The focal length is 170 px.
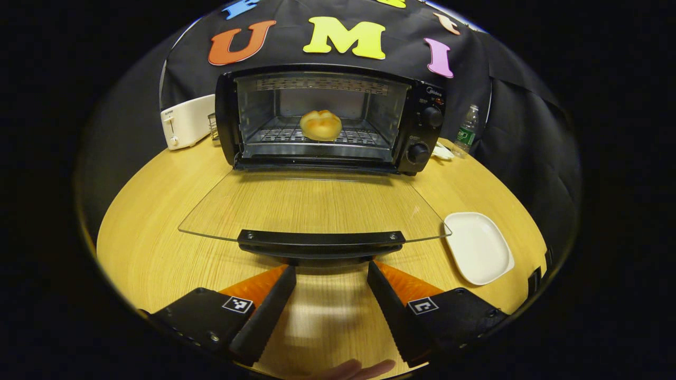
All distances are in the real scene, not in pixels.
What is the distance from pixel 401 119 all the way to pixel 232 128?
0.248m

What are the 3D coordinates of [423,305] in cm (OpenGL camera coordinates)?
(4.6, -6.6, -6.0)

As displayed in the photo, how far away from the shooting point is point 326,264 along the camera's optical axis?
12.9 cm

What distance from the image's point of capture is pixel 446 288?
122mm

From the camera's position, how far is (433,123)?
190 millimetres

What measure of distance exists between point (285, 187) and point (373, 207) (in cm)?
12.5

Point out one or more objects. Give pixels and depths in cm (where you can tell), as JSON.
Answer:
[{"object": "electric oven", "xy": [329, 118], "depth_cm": 22.7}, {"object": "wooden worktop", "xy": [158, 248]}, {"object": "white plate", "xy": [478, 247]}, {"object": "glass oven door", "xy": [311, 202]}, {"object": "black door handle", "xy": [321, 238], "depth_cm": 12.2}]

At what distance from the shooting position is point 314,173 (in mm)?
265

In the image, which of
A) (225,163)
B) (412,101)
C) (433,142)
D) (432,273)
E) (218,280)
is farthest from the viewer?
(225,163)

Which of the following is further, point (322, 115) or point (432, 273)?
point (322, 115)

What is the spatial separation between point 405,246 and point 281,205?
0.523 feet

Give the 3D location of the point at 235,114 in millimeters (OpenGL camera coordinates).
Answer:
(-145, 130, -188)

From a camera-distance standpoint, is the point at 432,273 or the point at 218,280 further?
the point at 432,273

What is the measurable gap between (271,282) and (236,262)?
0.064 m

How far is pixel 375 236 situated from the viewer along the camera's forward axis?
12.7 cm

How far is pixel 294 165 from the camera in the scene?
0.797 ft

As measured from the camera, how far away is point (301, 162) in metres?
0.243

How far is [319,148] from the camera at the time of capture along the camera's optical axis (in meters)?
0.252
